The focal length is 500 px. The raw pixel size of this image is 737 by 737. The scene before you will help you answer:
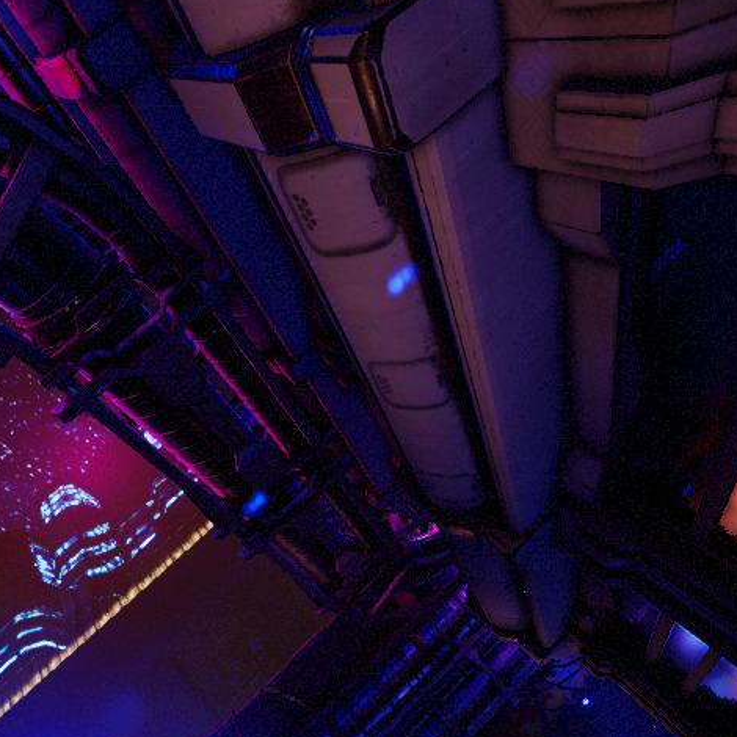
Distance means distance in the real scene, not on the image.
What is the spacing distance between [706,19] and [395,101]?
3.36 ft

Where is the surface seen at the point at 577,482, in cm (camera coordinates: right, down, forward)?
(201, 114, 507)

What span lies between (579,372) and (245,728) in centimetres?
2045

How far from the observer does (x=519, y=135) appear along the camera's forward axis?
2.62 meters

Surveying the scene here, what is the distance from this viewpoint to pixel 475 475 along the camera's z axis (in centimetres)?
529

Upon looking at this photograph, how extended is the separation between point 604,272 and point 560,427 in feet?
6.16

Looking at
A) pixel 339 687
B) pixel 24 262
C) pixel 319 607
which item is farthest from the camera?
pixel 339 687

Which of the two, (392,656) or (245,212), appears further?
(392,656)

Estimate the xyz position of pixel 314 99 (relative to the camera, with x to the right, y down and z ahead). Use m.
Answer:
(-0.26, -1.19, 2.33)

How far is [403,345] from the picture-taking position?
384 cm

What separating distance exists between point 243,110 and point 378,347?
1.91 meters

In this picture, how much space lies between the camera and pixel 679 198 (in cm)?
281

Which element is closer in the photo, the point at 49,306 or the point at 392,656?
the point at 49,306

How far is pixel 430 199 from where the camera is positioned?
2655 millimetres

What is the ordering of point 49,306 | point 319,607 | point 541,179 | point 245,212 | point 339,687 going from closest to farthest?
point 541,179 → point 49,306 → point 245,212 → point 319,607 → point 339,687

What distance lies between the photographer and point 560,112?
2235 mm

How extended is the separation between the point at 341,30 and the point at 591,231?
1652mm

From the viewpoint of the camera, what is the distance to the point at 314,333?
855 centimetres

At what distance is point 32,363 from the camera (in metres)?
5.61

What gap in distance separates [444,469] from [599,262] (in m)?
2.62

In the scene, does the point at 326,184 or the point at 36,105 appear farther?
the point at 36,105

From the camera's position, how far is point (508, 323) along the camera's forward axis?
3.45m

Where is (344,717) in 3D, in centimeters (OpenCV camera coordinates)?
(-107, 1472, 1999)
